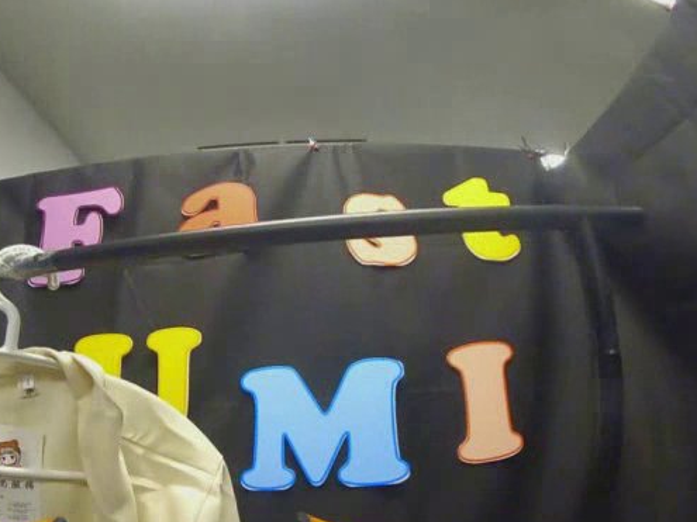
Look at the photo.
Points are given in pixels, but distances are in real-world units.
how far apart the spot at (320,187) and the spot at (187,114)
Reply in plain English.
Best guess: 1.75 m.

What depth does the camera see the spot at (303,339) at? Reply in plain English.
0.92 m or so.

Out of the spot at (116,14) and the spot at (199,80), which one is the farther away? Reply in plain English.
My answer is the spot at (199,80).

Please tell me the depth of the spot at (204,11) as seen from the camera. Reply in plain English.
Roughly 1.81 m.

